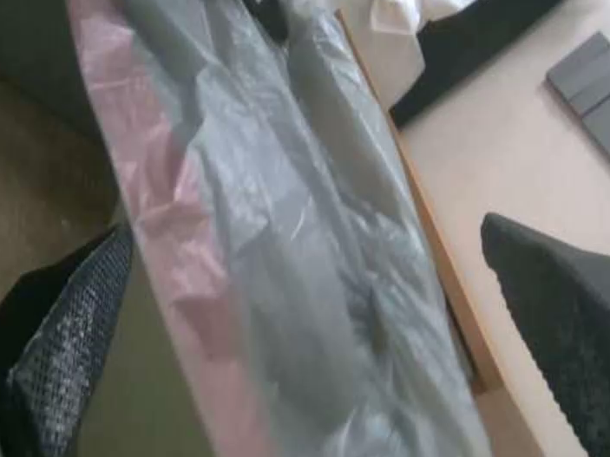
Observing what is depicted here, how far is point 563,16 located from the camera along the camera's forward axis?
0.748m

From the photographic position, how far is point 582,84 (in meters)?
0.694

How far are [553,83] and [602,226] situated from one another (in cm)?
20.1

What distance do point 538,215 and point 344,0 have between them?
418 mm

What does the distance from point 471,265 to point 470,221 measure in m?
0.060

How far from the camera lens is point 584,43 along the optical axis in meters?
0.713

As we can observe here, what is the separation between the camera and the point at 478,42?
780 mm

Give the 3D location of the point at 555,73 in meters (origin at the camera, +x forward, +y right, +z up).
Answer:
(0.723, 0.413, 0.193)

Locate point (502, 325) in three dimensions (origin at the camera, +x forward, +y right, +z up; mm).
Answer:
(654, 294, -109)

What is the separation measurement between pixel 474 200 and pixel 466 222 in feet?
0.104

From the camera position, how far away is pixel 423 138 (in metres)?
0.833

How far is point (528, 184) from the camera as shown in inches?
27.53

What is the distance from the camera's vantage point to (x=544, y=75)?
735 millimetres

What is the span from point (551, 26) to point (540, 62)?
0.178 ft

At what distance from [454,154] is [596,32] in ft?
0.834

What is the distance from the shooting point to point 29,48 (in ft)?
1.401

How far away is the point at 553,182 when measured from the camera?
0.679 meters

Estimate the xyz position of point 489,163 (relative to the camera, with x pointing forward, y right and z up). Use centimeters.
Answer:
(74.6, 31.5, 8.4)
